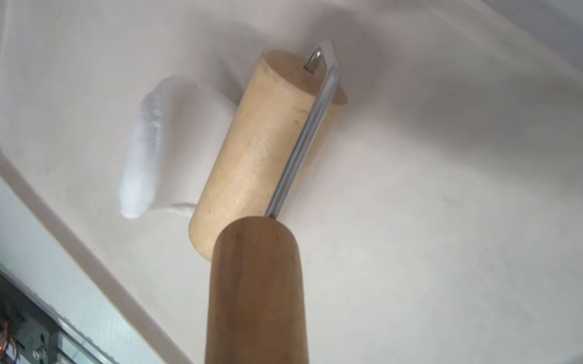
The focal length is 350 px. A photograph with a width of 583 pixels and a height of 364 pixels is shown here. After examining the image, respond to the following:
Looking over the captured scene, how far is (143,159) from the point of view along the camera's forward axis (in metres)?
0.147

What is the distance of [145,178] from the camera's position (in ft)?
0.492

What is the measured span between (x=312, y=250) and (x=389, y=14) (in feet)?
0.366

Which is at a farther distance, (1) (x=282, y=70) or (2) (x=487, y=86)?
(2) (x=487, y=86)

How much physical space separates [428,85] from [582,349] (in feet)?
0.396

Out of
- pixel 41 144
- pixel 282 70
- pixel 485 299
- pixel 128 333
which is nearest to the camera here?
pixel 282 70

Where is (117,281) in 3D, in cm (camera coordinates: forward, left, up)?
(25.8, 13.9, -7.5)

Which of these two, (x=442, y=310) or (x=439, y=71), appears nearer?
(x=439, y=71)

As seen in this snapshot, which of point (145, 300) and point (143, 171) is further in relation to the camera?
point (145, 300)

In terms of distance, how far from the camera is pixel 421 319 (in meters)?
0.188

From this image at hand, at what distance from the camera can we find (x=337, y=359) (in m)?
0.209

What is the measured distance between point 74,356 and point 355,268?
0.978 ft

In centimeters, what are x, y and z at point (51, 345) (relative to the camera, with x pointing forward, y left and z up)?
(30.9, 23.9, -15.3)

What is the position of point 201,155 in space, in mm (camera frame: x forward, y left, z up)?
(174, 47, 13)

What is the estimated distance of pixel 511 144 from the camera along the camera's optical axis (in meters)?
0.156

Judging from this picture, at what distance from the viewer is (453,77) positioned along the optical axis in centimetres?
15.5

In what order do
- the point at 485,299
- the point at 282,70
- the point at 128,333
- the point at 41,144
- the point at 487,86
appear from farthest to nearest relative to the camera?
the point at 128,333 → the point at 41,144 → the point at 485,299 → the point at 487,86 → the point at 282,70

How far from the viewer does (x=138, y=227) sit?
0.234 m

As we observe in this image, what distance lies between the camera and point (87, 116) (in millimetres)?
220

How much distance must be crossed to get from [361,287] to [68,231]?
0.759ft

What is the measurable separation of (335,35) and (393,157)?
58mm

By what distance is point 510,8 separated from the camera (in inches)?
5.69

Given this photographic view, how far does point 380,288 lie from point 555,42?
118mm
